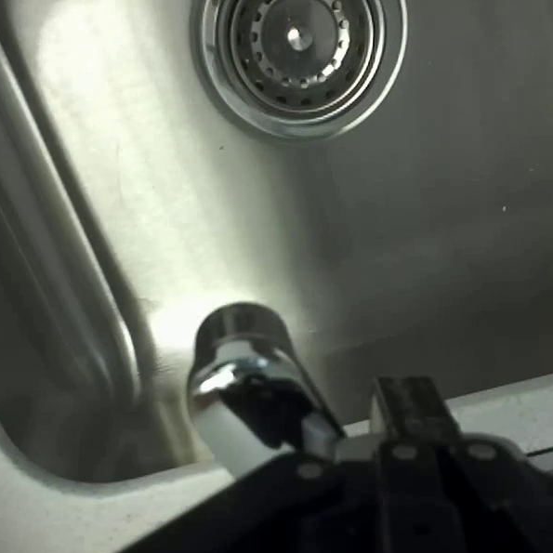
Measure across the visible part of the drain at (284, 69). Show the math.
Physical size ≈ 11.2 cm
Edge pixels: (205, 69), (397, 69)
Size in the image = 397 - 205 = 192 px
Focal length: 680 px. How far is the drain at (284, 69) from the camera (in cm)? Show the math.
Depth = focal length * physical size / size in the image = 680 * 11.2 / 192 = 39.7 cm
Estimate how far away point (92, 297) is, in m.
0.428
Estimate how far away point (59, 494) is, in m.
0.334
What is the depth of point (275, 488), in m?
0.115
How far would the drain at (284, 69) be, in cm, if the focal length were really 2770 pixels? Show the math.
Depth = focal length * physical size / size in the image = 2770 * 11.2 / 192 = 161.6 cm
